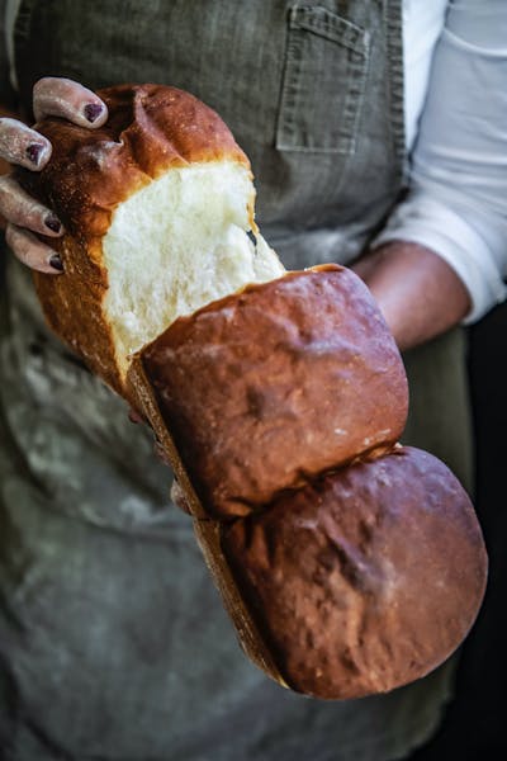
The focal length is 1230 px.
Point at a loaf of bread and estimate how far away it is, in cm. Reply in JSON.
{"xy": [259, 400], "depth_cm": 49.7}
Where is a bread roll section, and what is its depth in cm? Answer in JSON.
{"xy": [276, 387], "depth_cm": 49.9}
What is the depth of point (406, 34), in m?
0.683
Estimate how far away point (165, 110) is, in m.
0.582
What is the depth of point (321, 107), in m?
0.701
